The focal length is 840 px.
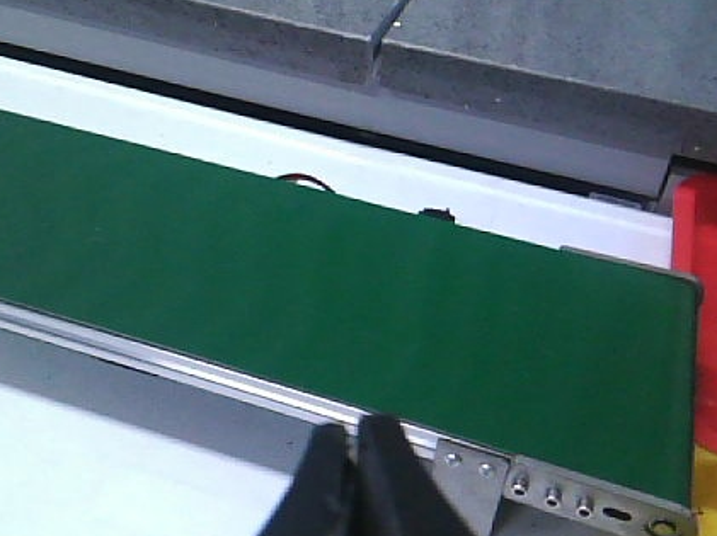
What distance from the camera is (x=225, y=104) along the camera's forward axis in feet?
2.31

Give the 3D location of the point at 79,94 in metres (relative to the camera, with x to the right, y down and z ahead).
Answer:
(-0.234, -0.146, 0.702)

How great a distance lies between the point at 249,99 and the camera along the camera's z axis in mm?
692

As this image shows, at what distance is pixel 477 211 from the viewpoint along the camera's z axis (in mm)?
616

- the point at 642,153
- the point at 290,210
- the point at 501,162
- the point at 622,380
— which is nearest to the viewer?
the point at 622,380

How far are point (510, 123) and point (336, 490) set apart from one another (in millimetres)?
556

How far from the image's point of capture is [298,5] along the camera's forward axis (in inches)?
25.12

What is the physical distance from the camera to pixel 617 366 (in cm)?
41.6

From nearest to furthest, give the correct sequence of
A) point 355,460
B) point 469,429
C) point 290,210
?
point 355,460 < point 469,429 < point 290,210

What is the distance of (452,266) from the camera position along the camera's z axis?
46.2 cm

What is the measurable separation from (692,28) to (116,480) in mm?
528

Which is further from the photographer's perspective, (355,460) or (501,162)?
(501,162)

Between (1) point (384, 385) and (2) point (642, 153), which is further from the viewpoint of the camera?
(2) point (642, 153)

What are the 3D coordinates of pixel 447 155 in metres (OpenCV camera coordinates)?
(0.070, -0.089, 0.665)

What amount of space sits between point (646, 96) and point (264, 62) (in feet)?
0.94

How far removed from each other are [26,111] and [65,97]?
35mm

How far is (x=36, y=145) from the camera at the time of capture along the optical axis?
52.6 centimetres

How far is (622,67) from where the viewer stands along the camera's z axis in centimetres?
59.5

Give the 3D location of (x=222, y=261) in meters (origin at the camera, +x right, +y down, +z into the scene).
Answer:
(-0.074, -0.004, 0.455)

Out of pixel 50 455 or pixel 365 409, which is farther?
pixel 50 455

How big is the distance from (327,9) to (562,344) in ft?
1.12

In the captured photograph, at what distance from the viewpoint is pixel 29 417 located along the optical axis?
46.0 cm

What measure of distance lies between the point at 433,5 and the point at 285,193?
242mm
